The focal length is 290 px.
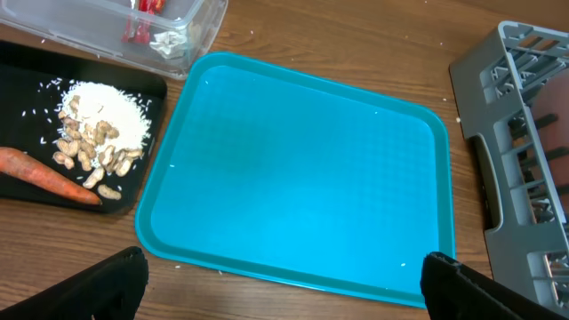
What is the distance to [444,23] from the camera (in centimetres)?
59.1

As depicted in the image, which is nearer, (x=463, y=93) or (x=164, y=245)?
(x=164, y=245)

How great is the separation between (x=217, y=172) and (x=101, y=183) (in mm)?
137

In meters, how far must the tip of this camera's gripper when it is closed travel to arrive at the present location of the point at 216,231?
0.28

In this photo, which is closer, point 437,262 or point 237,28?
point 437,262

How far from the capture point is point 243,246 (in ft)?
1.17

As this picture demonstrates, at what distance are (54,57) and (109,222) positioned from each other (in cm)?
22.5

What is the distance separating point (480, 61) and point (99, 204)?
0.60 m

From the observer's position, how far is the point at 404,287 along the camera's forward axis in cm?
37.4

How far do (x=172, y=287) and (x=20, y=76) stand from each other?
339mm

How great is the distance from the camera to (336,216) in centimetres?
39.2

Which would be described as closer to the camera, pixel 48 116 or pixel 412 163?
pixel 48 116

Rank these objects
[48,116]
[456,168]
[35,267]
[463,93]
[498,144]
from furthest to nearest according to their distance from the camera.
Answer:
1. [463,93]
2. [456,168]
3. [498,144]
4. [48,116]
5. [35,267]

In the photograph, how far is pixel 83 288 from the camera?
6.6 centimetres

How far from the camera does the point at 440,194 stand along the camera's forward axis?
43.2 centimetres

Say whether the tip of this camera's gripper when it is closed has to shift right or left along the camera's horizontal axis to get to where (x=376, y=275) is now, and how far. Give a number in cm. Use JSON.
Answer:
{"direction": "right", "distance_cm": 11.9}

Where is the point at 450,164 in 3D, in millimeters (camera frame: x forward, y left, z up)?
(460, -264, -7)

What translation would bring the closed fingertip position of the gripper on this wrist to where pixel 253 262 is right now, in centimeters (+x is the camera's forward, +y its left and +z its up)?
(25.4, 3.7, -9.0)

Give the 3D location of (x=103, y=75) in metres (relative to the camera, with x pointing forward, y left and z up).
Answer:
(0.381, 0.242, 0.114)

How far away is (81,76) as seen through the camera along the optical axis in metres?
0.38

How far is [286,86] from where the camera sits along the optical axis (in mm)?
454

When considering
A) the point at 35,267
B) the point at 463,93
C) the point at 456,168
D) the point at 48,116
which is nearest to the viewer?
the point at 35,267

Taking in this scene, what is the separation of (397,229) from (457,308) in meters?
0.35

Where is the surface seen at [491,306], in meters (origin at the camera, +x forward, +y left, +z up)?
(0.065, -0.047, -0.033)

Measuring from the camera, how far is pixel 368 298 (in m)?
0.35

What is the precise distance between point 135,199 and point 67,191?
0.228 feet

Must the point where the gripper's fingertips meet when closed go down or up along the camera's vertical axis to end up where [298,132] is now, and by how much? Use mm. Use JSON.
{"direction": "up", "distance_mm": 76}
